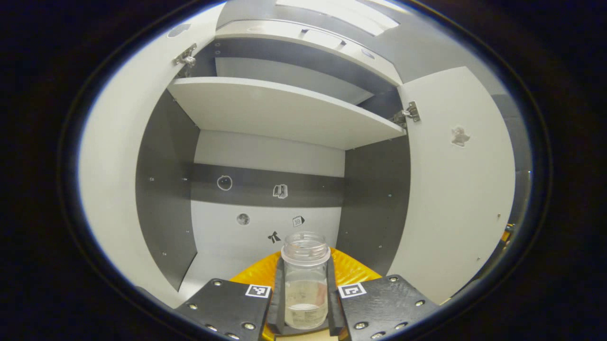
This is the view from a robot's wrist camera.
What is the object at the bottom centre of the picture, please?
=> A clear jar
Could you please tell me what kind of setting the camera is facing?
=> An open, mostly empty cabinet
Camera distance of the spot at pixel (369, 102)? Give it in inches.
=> approximately 16.6 in
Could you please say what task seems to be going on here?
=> The gripper seems to be holding a clear jar in front of an open cabinet, perhaps to put it inside.
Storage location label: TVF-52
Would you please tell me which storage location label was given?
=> The storage location label given is TVF-52.
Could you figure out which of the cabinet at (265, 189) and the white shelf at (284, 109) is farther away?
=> the cabinet
